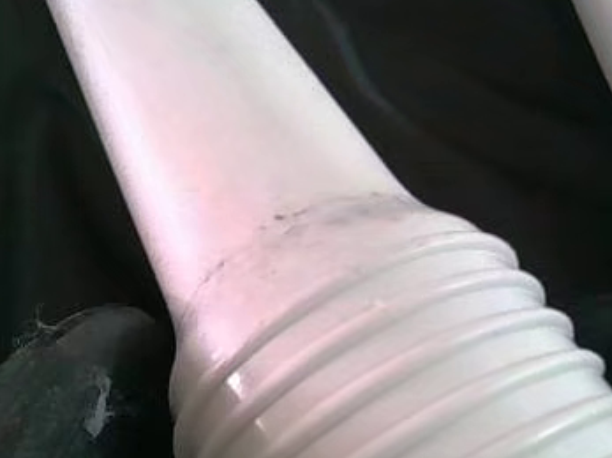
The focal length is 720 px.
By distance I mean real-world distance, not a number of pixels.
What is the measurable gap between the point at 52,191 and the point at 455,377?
0.082m

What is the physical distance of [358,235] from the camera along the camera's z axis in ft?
0.248

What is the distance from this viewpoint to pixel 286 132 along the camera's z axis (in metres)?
0.089

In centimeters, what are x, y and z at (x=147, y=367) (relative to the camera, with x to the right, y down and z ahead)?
(-1.7, 1.5, 7.8)

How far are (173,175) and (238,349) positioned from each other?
2.8 centimetres

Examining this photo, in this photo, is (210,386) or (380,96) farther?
(380,96)

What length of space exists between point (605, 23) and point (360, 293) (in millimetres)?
64

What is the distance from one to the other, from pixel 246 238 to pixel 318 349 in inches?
0.75

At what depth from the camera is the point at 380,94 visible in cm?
12.6

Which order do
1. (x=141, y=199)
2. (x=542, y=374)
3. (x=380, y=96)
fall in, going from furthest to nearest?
(x=380, y=96)
(x=141, y=199)
(x=542, y=374)

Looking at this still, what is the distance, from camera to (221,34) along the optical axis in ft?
0.329

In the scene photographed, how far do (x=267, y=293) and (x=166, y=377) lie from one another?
0.060 feet

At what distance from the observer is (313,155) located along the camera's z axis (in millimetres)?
87

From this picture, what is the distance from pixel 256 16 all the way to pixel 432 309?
0.059 meters

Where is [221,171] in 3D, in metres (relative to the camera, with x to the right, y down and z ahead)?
(-0.010, -0.007, 0.086)

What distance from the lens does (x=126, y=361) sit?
2.95 inches

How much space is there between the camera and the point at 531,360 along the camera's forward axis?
2.55 inches

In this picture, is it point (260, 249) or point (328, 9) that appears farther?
point (328, 9)

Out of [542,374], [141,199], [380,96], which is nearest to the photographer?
[542,374]

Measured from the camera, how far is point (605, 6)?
0.346 feet

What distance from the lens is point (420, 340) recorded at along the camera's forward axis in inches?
2.57

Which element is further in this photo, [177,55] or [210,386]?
[177,55]

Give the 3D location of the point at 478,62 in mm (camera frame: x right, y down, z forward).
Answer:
(31, -30, 128)
